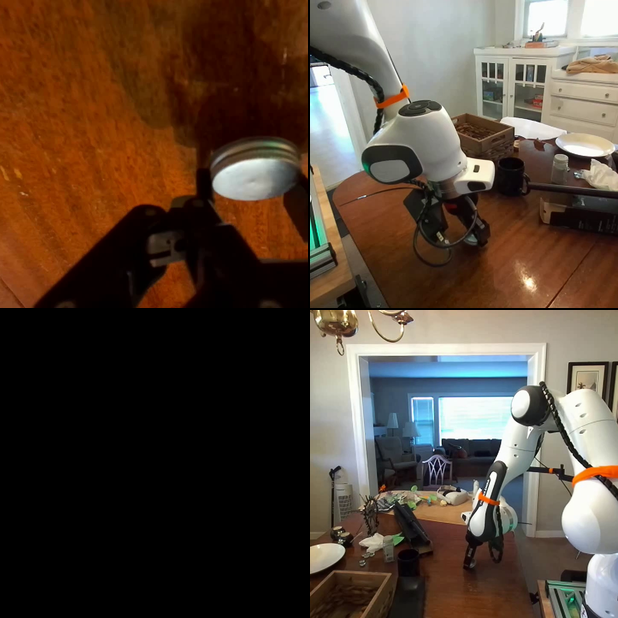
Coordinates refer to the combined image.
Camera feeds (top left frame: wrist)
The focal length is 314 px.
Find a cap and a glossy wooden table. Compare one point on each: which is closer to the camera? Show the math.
Cap: pixel (256, 177), depth ≈ 14.4 cm
Glossy wooden table: pixel (43, 129), depth ≈ 16.7 cm
Compare the depths: 14.4 < 16.7
Closer to the camera: cap
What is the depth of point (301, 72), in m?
0.141
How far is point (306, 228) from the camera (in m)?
0.138
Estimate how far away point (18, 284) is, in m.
0.253
